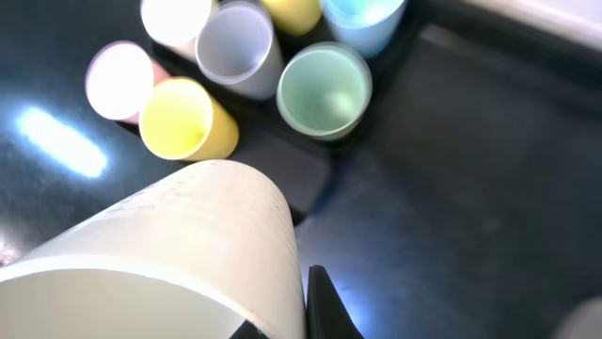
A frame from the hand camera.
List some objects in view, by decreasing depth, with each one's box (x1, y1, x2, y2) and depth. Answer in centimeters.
black tray: [150, 2, 424, 224]; 33.5 cm
gray cup: [197, 1, 283, 100]; 31.2 cm
yellow cup: [139, 77, 239, 161]; 31.0 cm
green cup: [277, 43, 372, 141]; 30.8 cm
pink cup: [86, 40, 170, 124]; 29.8 cm
blue cup: [321, 0, 407, 58]; 25.9 cm

